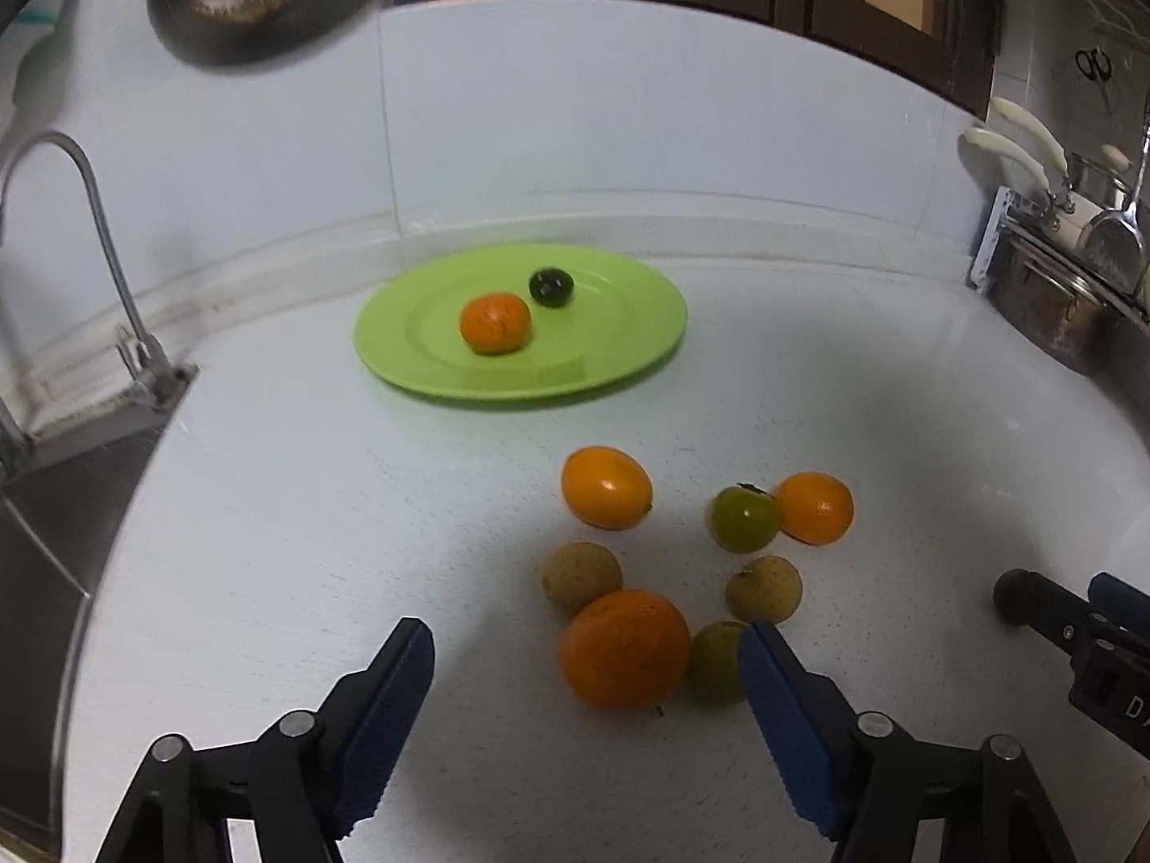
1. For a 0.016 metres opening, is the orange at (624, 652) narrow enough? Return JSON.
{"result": false}
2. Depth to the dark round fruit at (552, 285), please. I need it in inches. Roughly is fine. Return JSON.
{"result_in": 12}
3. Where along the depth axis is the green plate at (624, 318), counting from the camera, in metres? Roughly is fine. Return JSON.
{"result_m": 0.31}
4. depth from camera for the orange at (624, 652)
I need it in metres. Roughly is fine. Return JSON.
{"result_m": 0.13}
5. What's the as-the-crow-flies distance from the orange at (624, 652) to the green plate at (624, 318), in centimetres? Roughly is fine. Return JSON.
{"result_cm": 24}
